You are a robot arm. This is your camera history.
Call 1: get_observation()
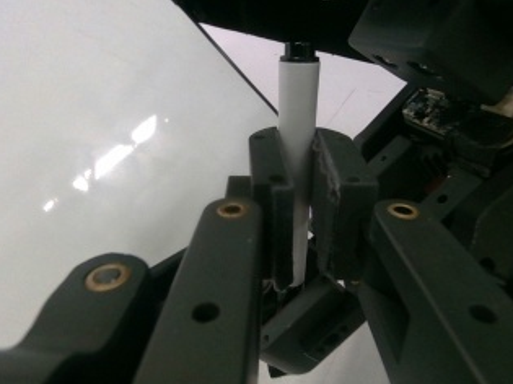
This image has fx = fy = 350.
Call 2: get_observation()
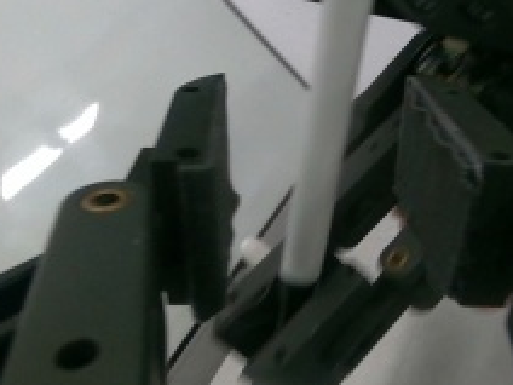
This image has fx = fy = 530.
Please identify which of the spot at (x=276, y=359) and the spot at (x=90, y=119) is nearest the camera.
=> the spot at (x=276, y=359)
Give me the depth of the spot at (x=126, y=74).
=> 25.6 cm
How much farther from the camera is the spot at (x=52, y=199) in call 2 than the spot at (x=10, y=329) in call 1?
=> 6.2 cm
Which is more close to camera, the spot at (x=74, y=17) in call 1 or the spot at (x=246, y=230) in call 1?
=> the spot at (x=246, y=230) in call 1
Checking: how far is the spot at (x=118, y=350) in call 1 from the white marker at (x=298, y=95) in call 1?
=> 7.9 cm
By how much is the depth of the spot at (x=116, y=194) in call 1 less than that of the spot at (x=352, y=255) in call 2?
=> 10.0 cm
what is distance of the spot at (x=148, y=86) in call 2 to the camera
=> 25.9 cm
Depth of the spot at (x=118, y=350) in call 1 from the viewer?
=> 5.5 cm
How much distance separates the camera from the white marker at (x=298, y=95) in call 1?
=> 10.3 cm
